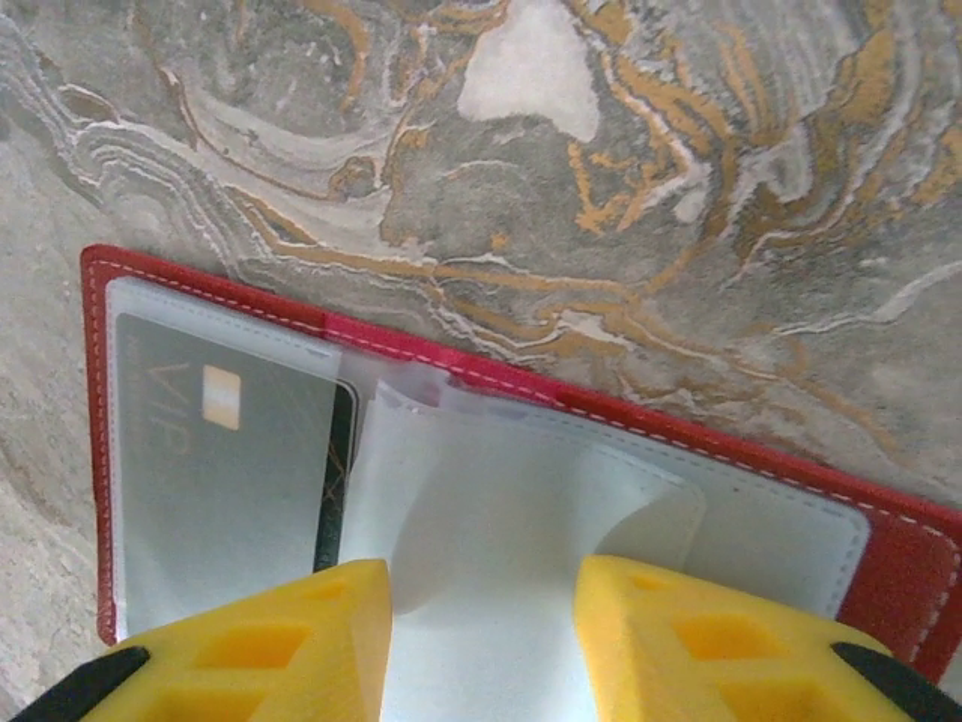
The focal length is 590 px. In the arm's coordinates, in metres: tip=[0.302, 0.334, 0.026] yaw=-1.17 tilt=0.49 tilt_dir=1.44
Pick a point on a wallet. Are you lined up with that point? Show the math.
Wallet: pixel (478, 473)
Where the gripper would land: (495, 576)
Gap right in the image: about -0.002 m
Gap up in the image: about 0.019 m
Image right, in the arm's axes = (cos(yaw), sin(yaw)) = (cos(-1.17), sin(-1.17)) = (0.390, -0.921)
Image up, in the arm's axes = (-sin(yaw), cos(yaw)) = (0.921, 0.390)
Move = gap right * image right + gap up * image up = -0.002 * (0.390, -0.921) + 0.019 * (0.921, 0.390) = (0.017, 0.009) m
New position = tip + move = (0.302, 0.334) + (0.017, 0.009) = (0.319, 0.343) m
Length of the move = sqrt(0.017^2 + 0.009^2) = 0.019 m
Lined up (within 0.02 m)? 0.019 < 0.02, so yes
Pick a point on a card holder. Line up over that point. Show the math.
Card holder: pixel (887, 575)
Where the gripper would land: (495, 576)
Gap right in the image: about 0.054 m
Gap up in the image: about 0.010 m
Image right, in the arm's axes = (cos(yaw), sin(yaw)) = (cos(-1.17), sin(-1.17)) = (0.390, -0.921)
Image up, in the arm's axes = (-sin(yaw), cos(yaw)) = (0.921, 0.390)
Move = gap right * image right + gap up * image up = 0.054 * (0.390, -0.921) + 0.010 * (0.921, 0.390) = (0.030, -0.046) m
New position = tip + move = (0.302, 0.334) + (0.030, -0.046) = (0.332, 0.288) m
Length of the move = sqrt(0.030^2 + (-0.046)^2) = 0.055 m
Lined up to begin with (within 0.02 m)? 0.055 >= 0.02, so no
